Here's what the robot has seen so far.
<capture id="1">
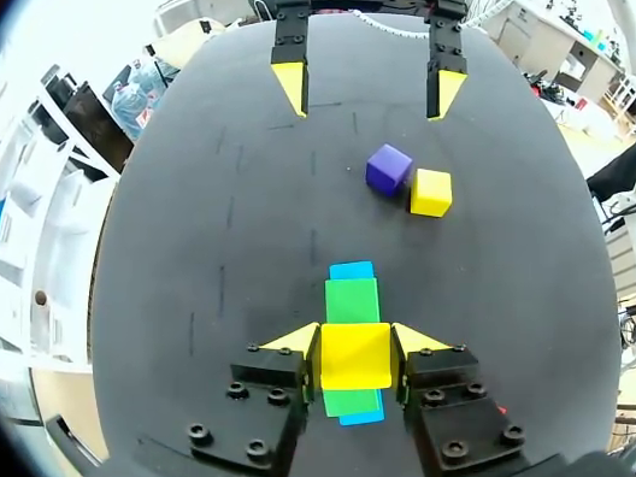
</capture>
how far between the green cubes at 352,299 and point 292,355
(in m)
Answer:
Roughly 0.070 metres.
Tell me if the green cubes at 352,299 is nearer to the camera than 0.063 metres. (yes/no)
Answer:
No.
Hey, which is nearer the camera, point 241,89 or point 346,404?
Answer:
Point 346,404.
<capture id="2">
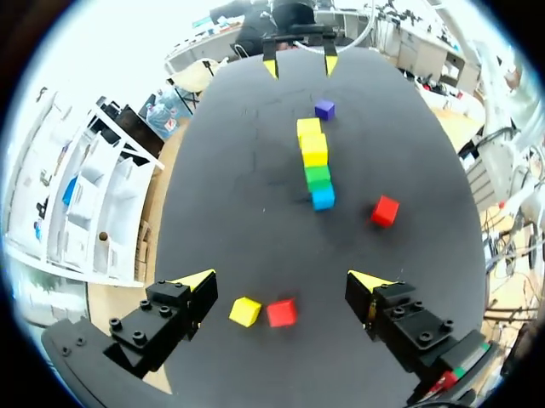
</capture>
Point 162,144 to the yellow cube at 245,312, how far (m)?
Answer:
Roughly 2.128 metres.
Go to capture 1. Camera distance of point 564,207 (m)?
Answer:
Roughly 0.196 metres.
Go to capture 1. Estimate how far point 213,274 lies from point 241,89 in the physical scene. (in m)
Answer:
Roughly 0.269 metres.
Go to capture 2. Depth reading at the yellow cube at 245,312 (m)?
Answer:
Roughly 0.211 metres.
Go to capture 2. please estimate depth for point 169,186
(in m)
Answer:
Roughly 0.358 metres.
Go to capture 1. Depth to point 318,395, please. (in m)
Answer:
Roughly 0.174 metres.
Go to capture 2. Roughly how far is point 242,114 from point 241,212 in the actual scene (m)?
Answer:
Roughly 0.257 metres.
